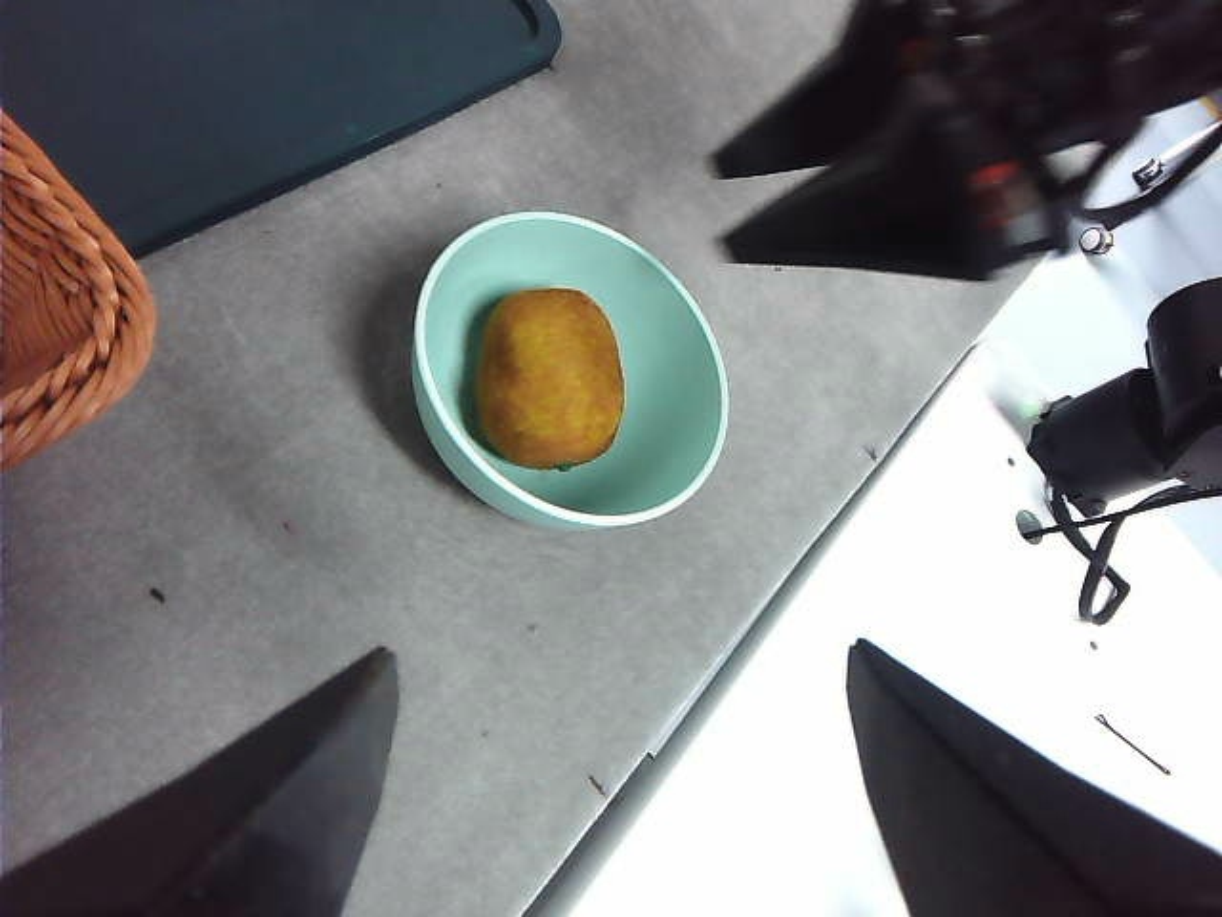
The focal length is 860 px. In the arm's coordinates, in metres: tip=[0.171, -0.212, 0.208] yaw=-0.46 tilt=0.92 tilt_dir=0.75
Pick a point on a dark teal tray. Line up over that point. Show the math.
Dark teal tray: pixel (180, 109)
Where the gripper would land: (378, 803)
Offset right in the picture ≈ -0.106 m
Offset up in the picture ≈ 0.231 m
Picture right, in the arm's axes = (cos(yaw), sin(yaw)) = (cos(-0.46), sin(-0.46)) = (0.896, -0.444)
Picture up, in the arm's axes = (-sin(yaw), cos(yaw)) = (0.444, 0.896)
Move = offset right × picture right + offset up × picture up = -0.106 × (0.896, -0.444) + 0.231 × (0.444, 0.896) = (0.008, 0.254) m
New position = tip + move = (0.171, -0.212) + (0.008, 0.254) = (0.179, 0.042) m
Distance to move = √(0.008² + 0.254²) = 0.254 m
Already lined up (within 0.02 m)? 0.254 ≥ 0.02, so no
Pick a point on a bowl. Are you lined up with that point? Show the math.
Bowl: pixel (659, 459)
Where the gripper would land: (378, 803)
Offset right in the picture ≈ 0.084 m
Offset up in the picture ≈ 0.123 m
Picture right, in the arm's axes = (cos(yaw), sin(yaw)) = (cos(-0.46), sin(-0.46)) = (0.896, -0.444)
Picture up, in the arm's axes = (-sin(yaw), cos(yaw)) = (0.444, 0.896)
Move = offset right × picture right + offset up × picture up = 0.084 × (0.896, -0.444) + 0.123 × (0.444, 0.896) = (0.130, 0.073) m
New position = tip + move = (0.171, -0.212) + (0.130, 0.073) = (0.301, -0.139) m
Distance to move = √(0.130² + 0.073²) = 0.149 m
Lined up (within 0.02 m)? 0.149 ≥ 0.02, so no
